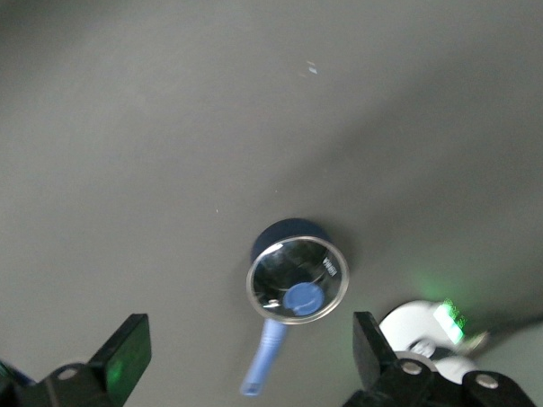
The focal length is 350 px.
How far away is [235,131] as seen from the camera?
22.39 inches

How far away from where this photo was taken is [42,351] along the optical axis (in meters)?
0.69

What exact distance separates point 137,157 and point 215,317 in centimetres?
34.3

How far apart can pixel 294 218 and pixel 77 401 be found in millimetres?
550

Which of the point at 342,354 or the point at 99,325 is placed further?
the point at 342,354

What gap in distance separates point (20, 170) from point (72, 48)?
0.703 feet

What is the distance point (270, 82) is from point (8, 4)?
37.6cm

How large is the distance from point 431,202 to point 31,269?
73.9cm

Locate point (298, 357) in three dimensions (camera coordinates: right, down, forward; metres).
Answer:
(0.059, 0.330, 0.744)

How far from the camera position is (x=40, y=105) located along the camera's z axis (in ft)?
1.74

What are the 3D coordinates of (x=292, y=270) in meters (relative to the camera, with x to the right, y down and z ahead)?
(0.037, 0.118, 0.612)

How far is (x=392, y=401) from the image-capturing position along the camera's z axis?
8.4 centimetres

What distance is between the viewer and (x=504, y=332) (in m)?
0.77

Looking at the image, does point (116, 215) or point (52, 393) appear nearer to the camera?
point (52, 393)

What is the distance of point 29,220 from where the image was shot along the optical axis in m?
0.59

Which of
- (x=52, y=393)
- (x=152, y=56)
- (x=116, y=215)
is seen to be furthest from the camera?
(x=116, y=215)

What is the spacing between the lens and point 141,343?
14.3 cm

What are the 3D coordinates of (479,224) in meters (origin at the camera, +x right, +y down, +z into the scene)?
(0.403, 0.040, 0.667)

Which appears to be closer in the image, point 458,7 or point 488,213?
point 458,7

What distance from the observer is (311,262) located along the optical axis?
60.8 cm

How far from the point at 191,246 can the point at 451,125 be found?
1.659 feet

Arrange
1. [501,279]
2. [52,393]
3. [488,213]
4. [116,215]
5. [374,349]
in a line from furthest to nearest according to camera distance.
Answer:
[501,279], [488,213], [116,215], [374,349], [52,393]

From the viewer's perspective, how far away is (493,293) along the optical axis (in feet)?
2.38
